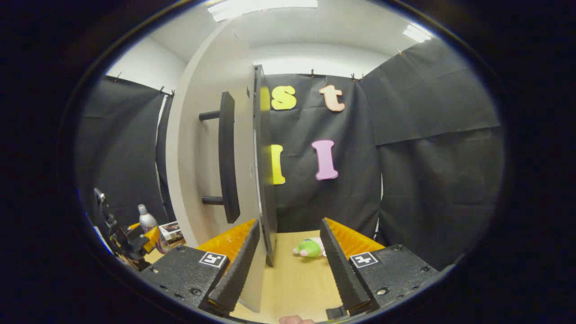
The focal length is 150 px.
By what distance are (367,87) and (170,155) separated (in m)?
1.280

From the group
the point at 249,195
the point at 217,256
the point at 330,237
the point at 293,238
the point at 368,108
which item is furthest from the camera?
the point at 368,108

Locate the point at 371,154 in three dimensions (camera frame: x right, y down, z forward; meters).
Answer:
(0.609, -0.093, 0.939)

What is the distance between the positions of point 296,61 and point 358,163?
45.89 inches

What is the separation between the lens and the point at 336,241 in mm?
93

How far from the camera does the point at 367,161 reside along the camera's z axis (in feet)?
3.098

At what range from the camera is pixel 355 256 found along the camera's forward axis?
65 millimetres

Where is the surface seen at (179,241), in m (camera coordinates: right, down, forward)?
(-0.596, 0.469, 0.504)

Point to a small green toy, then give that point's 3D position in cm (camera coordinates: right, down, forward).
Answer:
[308,247], at (8.8, 41.4, 54.5)

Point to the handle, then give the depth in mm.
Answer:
(227,157), 124 mm

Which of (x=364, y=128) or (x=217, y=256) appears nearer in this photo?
(x=217, y=256)

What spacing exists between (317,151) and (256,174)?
0.610 meters

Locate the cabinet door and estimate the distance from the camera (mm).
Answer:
(198,148), 121 mm

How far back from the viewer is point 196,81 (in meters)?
0.099

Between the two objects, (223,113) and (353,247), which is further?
(223,113)

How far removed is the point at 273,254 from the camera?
1.549 ft

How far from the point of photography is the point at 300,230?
3.233 ft

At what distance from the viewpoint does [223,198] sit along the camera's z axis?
116mm

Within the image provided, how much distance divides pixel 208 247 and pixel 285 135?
3.158 ft

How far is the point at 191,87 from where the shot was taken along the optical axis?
3.66 inches
